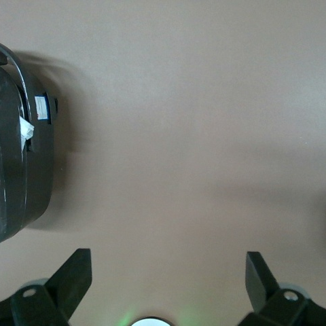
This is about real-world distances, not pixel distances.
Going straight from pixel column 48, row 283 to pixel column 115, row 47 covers 55 cm.
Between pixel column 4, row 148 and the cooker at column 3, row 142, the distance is 1 cm.
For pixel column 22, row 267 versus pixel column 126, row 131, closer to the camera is pixel column 126, row 131.
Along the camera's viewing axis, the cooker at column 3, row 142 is 46 cm out.
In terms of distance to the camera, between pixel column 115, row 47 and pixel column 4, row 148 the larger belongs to pixel column 115, row 47.
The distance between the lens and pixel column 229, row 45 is 55 cm.
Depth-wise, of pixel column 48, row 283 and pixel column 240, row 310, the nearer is pixel column 48, row 283.
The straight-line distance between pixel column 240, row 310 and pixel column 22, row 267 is 59 cm.
